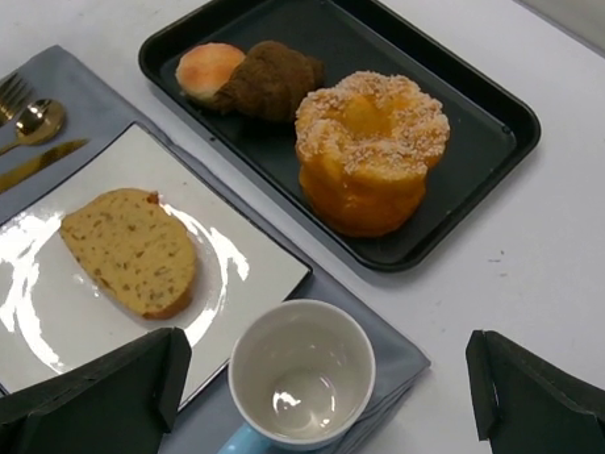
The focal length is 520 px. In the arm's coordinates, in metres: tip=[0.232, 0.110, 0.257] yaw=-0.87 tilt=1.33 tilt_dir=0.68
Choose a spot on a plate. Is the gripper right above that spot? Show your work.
Plate: at (23, 304)
Where the gripper would land: (312, 449)
Error right in the image: about -0.221 m
Error up in the image: about 0.099 m
Image right, in the arm's axes = (cos(yaw), sin(yaw)) = (cos(-0.87), sin(-0.87)) = (0.645, -0.764)
Image up, in the arm's axes = (-sin(yaw), cos(yaw)) = (0.764, 0.645)
Move = error right * image right + error up * image up = -0.221 * (0.645, -0.764) + 0.099 * (0.764, 0.645) = (-0.067, 0.233) m
New position = tip + move = (0.232, 0.110) + (-0.067, 0.233) = (0.165, 0.343) m
Length of the move = sqrt((-0.067)^2 + 0.233^2) = 0.242 m
Lined up (within 0.02 m)? 0.242 >= 0.02, so no
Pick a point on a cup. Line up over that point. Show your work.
Cup: at (303, 361)
Where the gripper would land: (312, 449)
Error right in the image: about -0.008 m
Error up in the image: about 0.057 m
Image right, in the arm's axes = (cos(yaw), sin(yaw)) = (cos(-0.87), sin(-0.87)) = (0.645, -0.764)
Image up, in the arm's axes = (-sin(yaw), cos(yaw)) = (0.764, 0.645)
Move = error right * image right + error up * image up = -0.008 * (0.645, -0.764) + 0.057 * (0.764, 0.645) = (0.038, 0.043) m
New position = tip + move = (0.232, 0.110) + (0.038, 0.043) = (0.270, 0.153) m
Length of the move = sqrt(0.038^2 + 0.043^2) = 0.057 m
Lined up before moving (within 0.02 m)? 0.057 >= 0.02, so no
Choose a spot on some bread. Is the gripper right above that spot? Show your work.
Bread: at (130, 246)
Where the gripper would land: (312, 449)
Error right in the image: about -0.143 m
Error up in the image: about 0.142 m
Image right, in the arm's axes = (cos(yaw), sin(yaw)) = (cos(-0.87), sin(-0.87)) = (0.645, -0.764)
Image up, in the arm's axes = (-sin(yaw), cos(yaw)) = (0.764, 0.645)
Move = error right * image right + error up * image up = -0.143 * (0.645, -0.764) + 0.142 * (0.764, 0.645) = (0.016, 0.201) m
New position = tip + move = (0.232, 0.110) + (0.016, 0.201) = (0.248, 0.311) m
Length of the move = sqrt(0.016^2 + 0.201^2) = 0.202 m
Lined up (within 0.02 m)? 0.202 >= 0.02, so no
